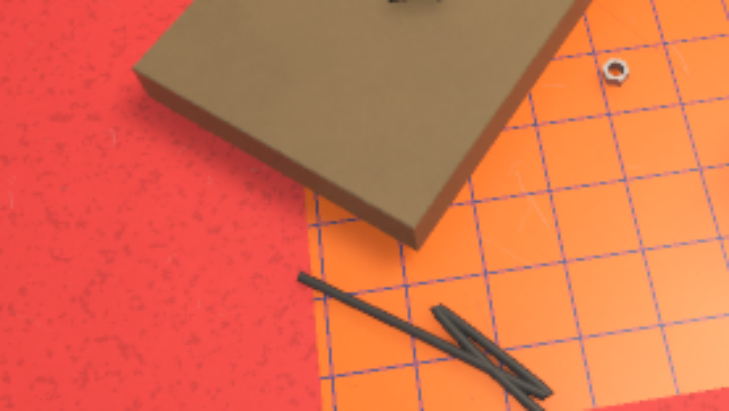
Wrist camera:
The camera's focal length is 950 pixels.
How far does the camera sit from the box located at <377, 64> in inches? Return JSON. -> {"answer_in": 19.4}
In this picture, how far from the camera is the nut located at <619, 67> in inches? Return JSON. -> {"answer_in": 19.8}
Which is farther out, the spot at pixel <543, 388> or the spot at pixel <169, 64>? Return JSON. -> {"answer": "spot at pixel <169, 64>"}
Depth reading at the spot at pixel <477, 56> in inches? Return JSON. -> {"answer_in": 19.2}
